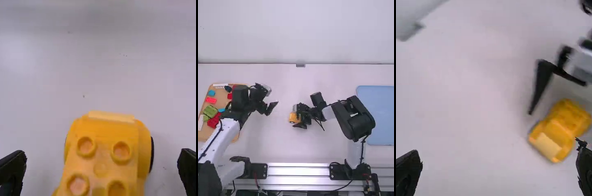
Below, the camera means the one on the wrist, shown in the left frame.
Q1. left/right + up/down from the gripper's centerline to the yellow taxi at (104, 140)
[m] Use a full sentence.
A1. Centering the claw on the yellow taxi at (104, 140) means moving it 0.000 meters to the right and 0.018 meters up.

